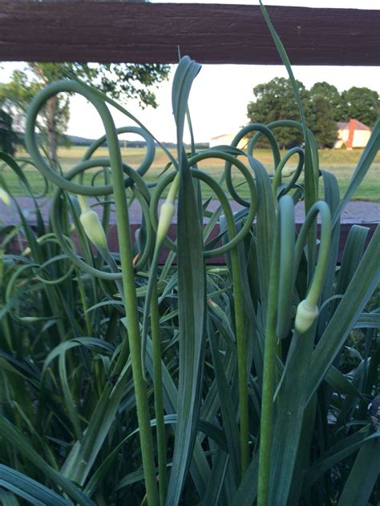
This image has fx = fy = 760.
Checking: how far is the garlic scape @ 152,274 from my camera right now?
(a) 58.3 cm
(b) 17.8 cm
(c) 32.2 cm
(a)
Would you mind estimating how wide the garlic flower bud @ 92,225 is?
1.4 cm.
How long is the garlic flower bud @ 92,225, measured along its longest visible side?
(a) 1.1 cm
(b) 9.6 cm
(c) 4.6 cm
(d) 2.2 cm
(c)
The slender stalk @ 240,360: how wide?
0.7 cm.
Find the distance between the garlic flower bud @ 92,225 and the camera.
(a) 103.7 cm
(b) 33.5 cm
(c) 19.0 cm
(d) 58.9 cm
(d)
